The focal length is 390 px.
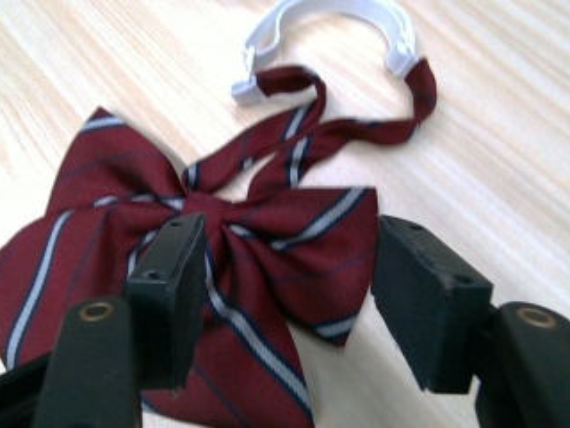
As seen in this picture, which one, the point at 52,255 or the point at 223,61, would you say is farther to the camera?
the point at 223,61

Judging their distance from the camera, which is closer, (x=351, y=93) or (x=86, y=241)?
(x=86, y=241)

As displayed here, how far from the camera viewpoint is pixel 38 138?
161 millimetres

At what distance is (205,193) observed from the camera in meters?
0.146

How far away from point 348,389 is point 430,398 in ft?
0.089

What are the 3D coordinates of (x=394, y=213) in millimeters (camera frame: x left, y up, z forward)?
(-42, 0, 153)

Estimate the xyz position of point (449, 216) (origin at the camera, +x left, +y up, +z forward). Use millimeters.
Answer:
(-62, -1, 152)

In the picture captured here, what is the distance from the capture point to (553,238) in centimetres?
15.1

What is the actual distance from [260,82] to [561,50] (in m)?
0.129

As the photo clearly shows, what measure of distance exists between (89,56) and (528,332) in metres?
0.193

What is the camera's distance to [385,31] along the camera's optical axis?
17.6 cm

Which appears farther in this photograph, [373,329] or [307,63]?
[307,63]

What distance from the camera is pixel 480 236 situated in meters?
0.151

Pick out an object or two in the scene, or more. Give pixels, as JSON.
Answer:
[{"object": "maroon bow tie", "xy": [98, 188]}]

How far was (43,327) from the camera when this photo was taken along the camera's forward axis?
0.430ft

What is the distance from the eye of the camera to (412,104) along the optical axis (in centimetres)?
16.6

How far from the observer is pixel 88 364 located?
0.053 meters

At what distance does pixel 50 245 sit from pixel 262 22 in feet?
0.424
